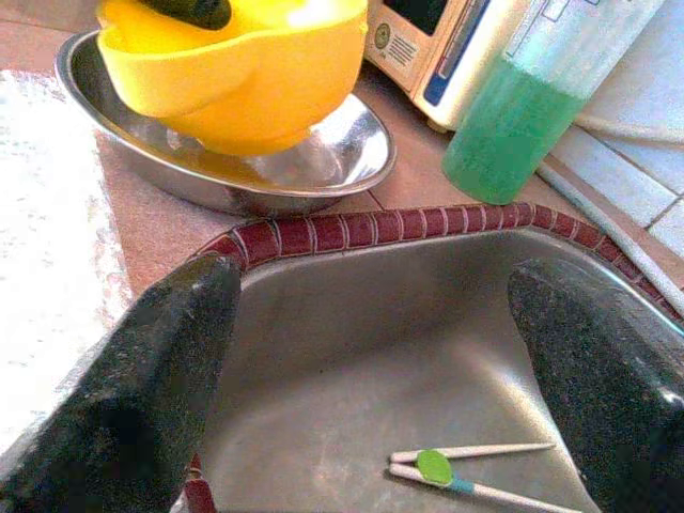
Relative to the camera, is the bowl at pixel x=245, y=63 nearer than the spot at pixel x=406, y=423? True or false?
True.
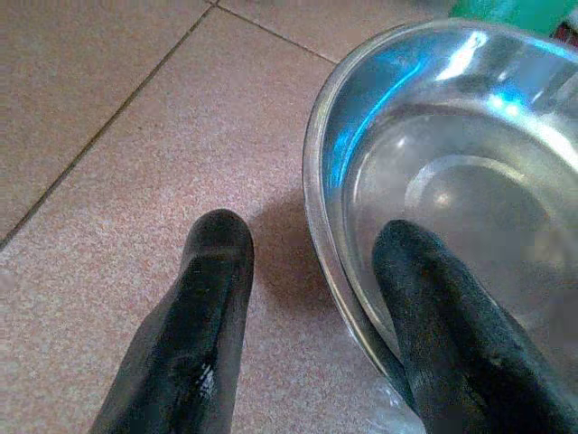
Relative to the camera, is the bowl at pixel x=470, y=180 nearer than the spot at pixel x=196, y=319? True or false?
False.
